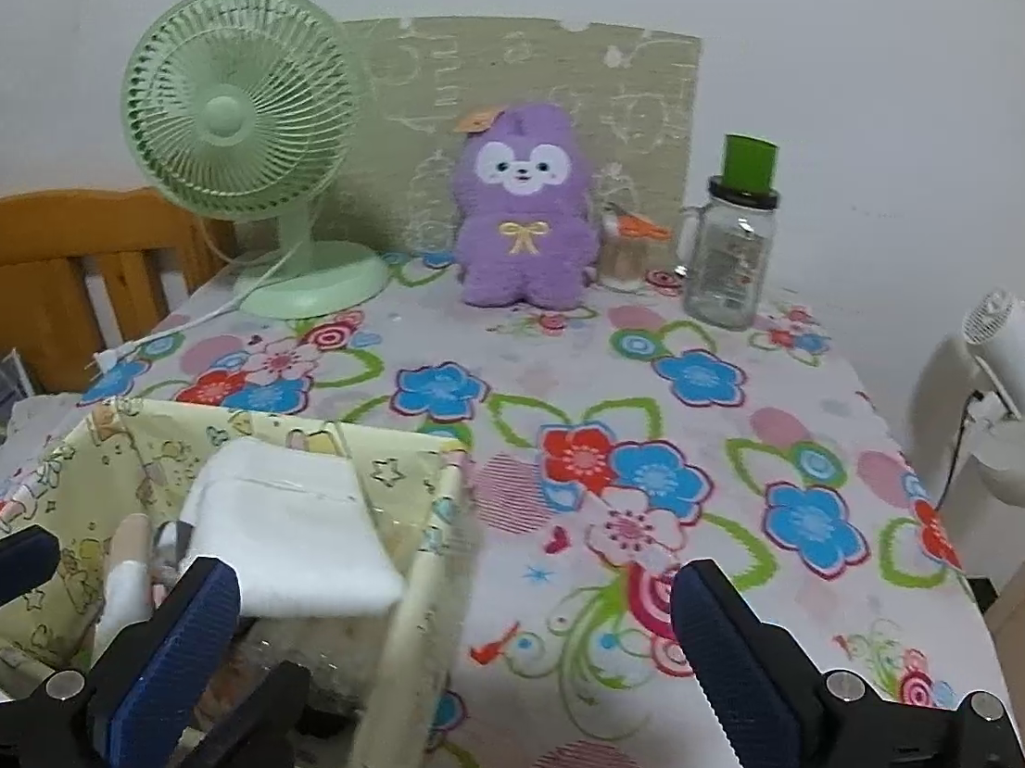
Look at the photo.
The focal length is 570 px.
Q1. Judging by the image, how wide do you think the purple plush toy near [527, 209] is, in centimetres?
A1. 13.3 cm

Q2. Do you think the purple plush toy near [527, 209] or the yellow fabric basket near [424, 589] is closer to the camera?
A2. the yellow fabric basket

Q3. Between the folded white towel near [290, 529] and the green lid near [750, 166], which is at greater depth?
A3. the green lid

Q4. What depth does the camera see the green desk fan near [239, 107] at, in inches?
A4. 15.2 in

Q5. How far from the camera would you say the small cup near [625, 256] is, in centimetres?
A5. 56.7 cm

